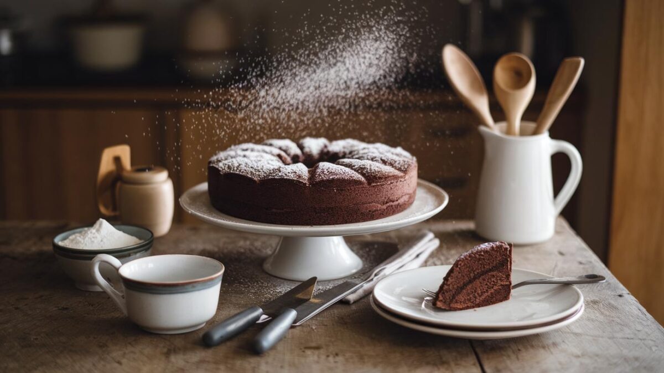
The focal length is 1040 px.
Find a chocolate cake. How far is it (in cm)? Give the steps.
Location: (311, 182)
Edges: (208, 182), (415, 179)
Apparent span = sqrt((415 - 208)^2 + (182 - 179)^2) = 207 px
Real span: about 22.5 cm
Distance = focal length * real span / apparent span = 1040 * 22.5 / 207 = 113.0 cm
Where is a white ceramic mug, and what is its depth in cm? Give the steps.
Location: (165, 290)
Edges: (96, 280), (218, 296)
Apparent span = sqrt((218 - 96)^2 + (296 - 280)^2) = 123 px
Real span: about 11.4 cm
Distance = focal length * real span / apparent span = 1040 * 11.4 / 123 = 96.4 cm
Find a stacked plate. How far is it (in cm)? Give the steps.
Location: (482, 319)
Edges: (371, 301), (582, 311)
Apparent span = sqrt((582 - 371)^2 + (311 - 301)^2) = 211 px
Real span: about 20.0 cm
Distance = focal length * real span / apparent span = 1040 * 20.0 / 211 = 98.6 cm
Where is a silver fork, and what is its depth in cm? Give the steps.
Location: (549, 280)
Edges: (421, 290), (605, 278)
Apparent span = sqrt((605 - 421)^2 + (290 - 278)^2) = 184 px
Real span: about 18.1 cm
Distance = focal length * real span / apparent span = 1040 * 18.1 / 184 = 102.3 cm
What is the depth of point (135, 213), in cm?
126.3
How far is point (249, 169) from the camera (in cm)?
113.2
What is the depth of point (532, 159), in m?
1.25
